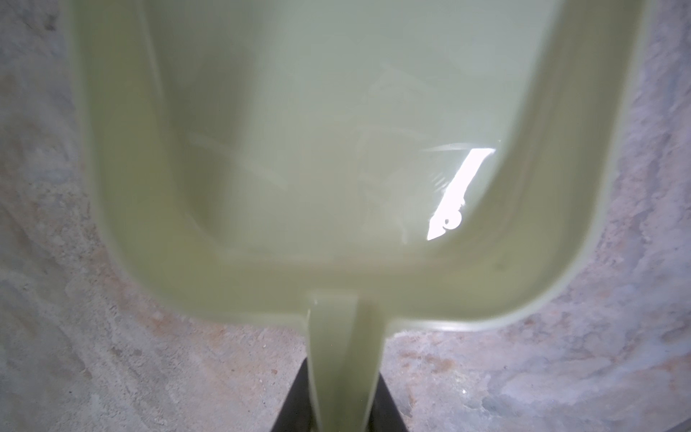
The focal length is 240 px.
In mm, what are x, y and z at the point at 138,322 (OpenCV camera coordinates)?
(-108, 48, 133)

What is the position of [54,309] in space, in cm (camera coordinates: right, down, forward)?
(-15.6, 4.1, 13.4)

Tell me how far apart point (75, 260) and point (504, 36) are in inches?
7.86

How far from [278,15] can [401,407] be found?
187 mm

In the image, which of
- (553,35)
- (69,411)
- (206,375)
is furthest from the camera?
(69,411)

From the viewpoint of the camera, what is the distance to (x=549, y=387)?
0.433ft

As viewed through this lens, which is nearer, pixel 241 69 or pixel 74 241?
pixel 241 69

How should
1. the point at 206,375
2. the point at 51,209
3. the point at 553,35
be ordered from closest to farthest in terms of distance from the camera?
the point at 553,35, the point at 51,209, the point at 206,375

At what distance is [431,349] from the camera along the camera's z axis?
5.02 inches

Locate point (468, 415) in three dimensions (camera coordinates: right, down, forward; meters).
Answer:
(0.081, 0.105, 0.145)

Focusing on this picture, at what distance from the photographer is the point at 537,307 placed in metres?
0.109

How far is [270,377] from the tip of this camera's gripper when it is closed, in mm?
69

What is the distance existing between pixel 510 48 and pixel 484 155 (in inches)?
1.18

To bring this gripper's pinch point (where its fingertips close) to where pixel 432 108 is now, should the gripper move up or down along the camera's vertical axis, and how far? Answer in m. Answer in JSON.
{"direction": "up", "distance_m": 0.089}

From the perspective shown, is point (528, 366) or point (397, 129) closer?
point (397, 129)

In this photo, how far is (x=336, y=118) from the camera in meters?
0.084

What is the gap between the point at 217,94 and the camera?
87mm

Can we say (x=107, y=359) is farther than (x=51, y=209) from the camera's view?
Yes

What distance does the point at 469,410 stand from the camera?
144 millimetres

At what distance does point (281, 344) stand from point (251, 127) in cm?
10.4

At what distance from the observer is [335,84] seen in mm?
81

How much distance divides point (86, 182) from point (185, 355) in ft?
0.319

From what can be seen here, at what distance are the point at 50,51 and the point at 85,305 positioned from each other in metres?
0.114

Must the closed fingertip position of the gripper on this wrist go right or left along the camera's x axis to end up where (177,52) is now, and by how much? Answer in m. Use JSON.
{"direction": "left", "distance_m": 0.054}

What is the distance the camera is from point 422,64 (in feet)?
0.251

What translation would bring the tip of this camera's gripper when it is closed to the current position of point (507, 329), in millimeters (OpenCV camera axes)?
(87, -5, 25)

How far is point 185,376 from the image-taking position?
14.8 cm
